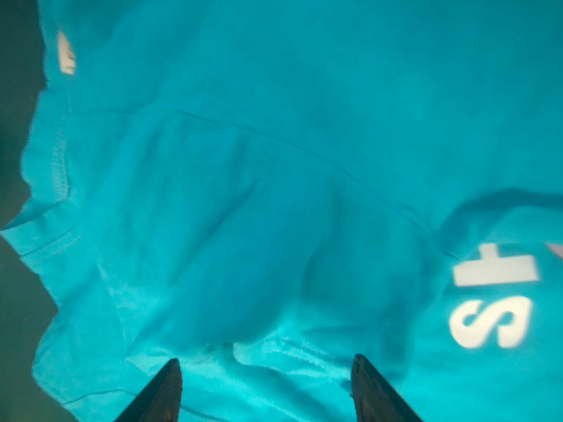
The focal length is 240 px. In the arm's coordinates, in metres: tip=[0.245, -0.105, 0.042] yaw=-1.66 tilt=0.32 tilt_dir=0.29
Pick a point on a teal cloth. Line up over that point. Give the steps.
Teal cloth: at (279, 153)
Going straight down, the gripper lands at: (270, 319)
Gap right in the picture ≈ 0.004 m
Gap up in the picture ≈ 0.074 m
Picture right, in the arm's axes = (cos(yaw), sin(yaw)) = (cos(-1.66), sin(-1.66)) = (-0.089, -0.996)
Picture up, in the arm's axes = (-sin(yaw), cos(yaw)) = (0.996, -0.089)
Move = gap right · picture right + gap up · picture up = 0.004 · (-0.089, -0.996) + 0.074 · (0.996, -0.089) = (0.073, -0.011) m
New position = tip + move = (0.245, -0.105) + (0.073, -0.011) = (0.318, -0.116) m
Distance to move = √(0.073² + (-0.011)²) = 0.074 m
Lined up already (within 0.02 m)? 0.074 ≥ 0.02, so no
